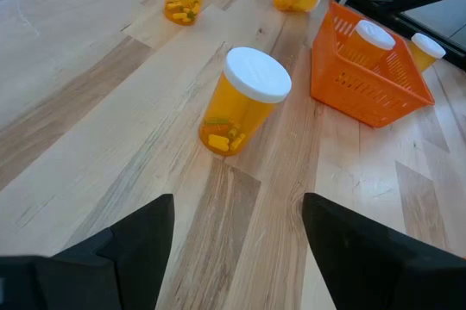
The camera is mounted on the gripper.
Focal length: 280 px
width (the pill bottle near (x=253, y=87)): 39 millimetres
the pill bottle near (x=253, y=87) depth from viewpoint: 160 millimetres
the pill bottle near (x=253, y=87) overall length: 76 millimetres
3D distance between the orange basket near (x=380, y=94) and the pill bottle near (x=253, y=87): 191 millimetres
